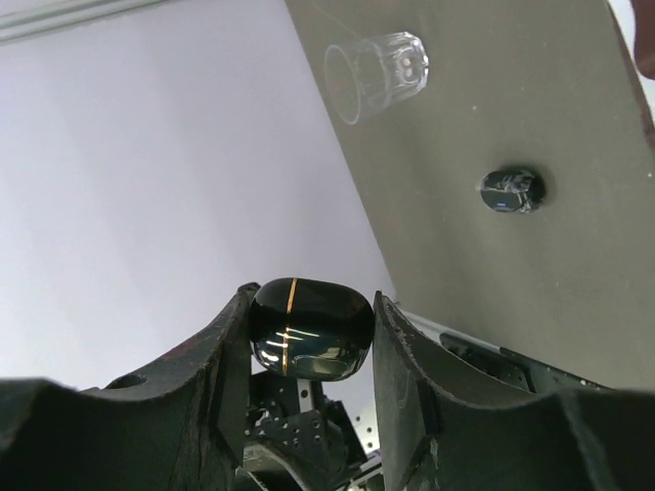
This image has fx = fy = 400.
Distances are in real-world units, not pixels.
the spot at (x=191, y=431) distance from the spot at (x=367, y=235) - 0.79 m
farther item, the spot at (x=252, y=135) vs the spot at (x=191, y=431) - The spot at (x=252, y=135)
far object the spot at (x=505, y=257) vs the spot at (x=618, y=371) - The spot at (x=505, y=257)
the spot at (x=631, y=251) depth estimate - 0.29 m
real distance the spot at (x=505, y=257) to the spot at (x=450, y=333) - 0.23 m
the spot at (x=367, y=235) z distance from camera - 0.84 m
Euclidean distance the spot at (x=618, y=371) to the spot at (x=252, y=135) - 0.68 m
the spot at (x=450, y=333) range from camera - 0.63 m
